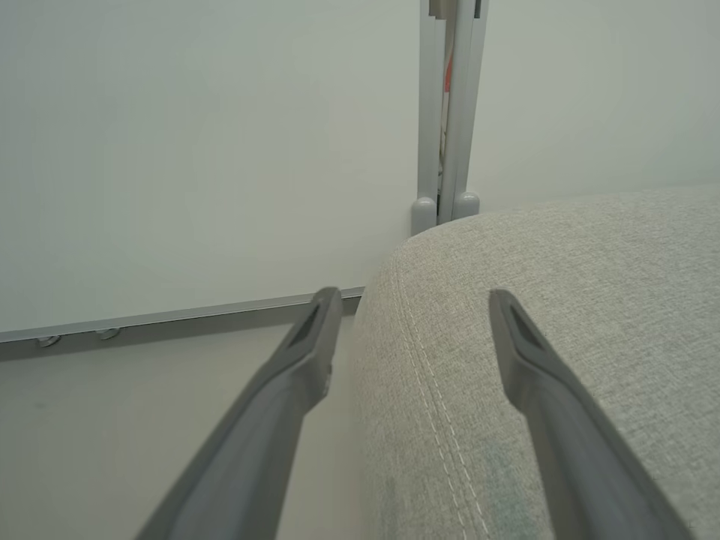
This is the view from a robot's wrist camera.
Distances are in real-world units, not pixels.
Length of the straight line joining pixel (105, 20) and pixel (454, 66)?

15.8 inches.

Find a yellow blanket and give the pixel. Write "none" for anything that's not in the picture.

none

Is there a grey post in view? Yes or no?

Yes.

